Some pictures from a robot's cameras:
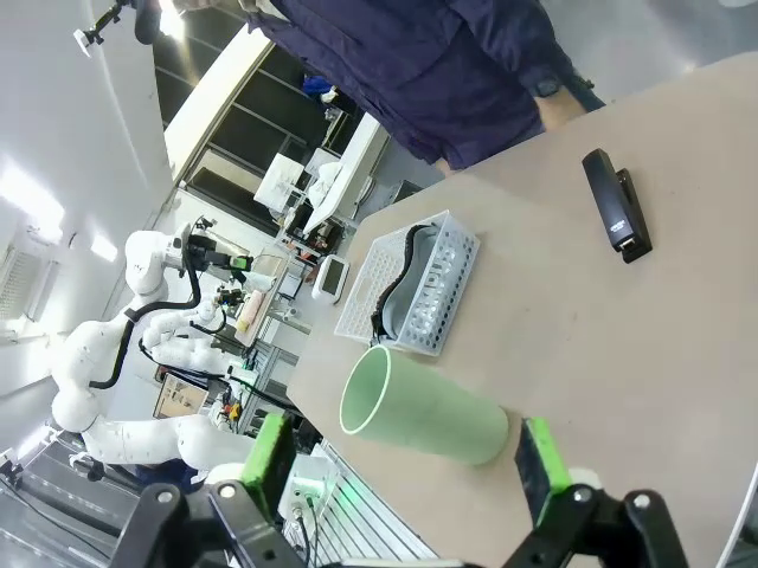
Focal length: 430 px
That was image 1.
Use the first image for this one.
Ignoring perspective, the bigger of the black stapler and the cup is the cup.
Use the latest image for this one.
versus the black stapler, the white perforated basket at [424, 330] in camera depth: farther
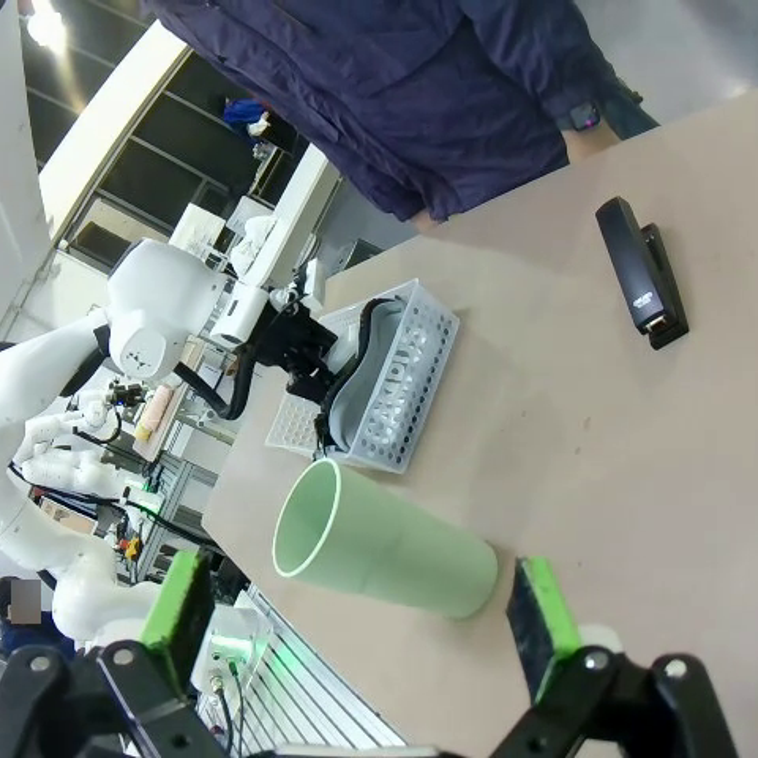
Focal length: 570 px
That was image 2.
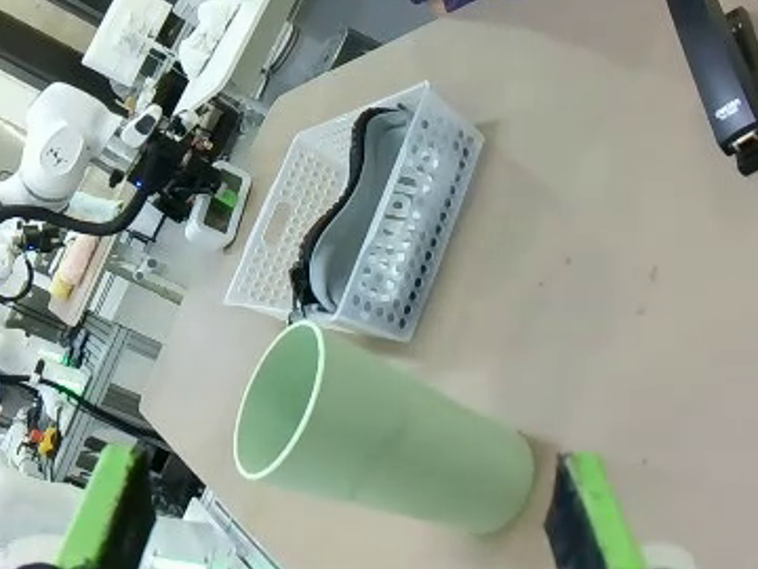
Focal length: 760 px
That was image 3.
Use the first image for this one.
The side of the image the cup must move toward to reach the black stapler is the right.
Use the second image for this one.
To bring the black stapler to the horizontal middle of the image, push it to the left.
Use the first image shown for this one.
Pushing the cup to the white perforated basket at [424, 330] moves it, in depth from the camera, farther
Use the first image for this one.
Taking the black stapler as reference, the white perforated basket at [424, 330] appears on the left side in the photo.
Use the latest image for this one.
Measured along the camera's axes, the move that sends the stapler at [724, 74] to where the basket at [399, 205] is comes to 14.7 cm left, 6.2 cm down and 24.7 cm forward.
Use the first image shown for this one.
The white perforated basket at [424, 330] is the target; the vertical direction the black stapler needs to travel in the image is down.
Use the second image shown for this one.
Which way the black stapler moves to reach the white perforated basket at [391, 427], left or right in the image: left.
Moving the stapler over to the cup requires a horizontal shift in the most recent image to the left.
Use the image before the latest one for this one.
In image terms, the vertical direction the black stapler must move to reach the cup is down.
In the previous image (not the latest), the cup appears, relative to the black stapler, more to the left.
